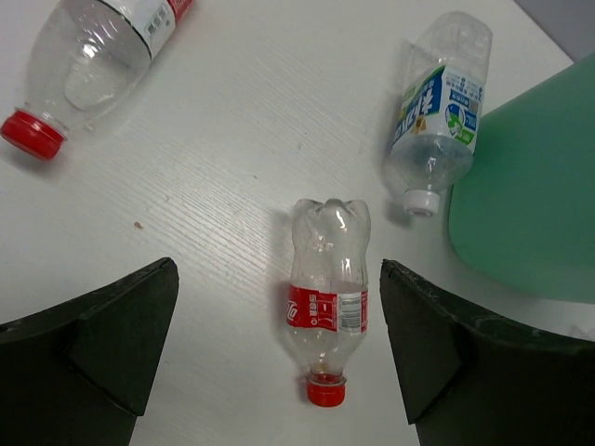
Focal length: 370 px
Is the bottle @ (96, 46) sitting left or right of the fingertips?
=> Left.
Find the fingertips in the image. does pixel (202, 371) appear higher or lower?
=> Lower.
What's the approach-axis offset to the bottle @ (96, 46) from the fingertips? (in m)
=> 0.16 meters.
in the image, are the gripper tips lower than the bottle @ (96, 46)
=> Yes.
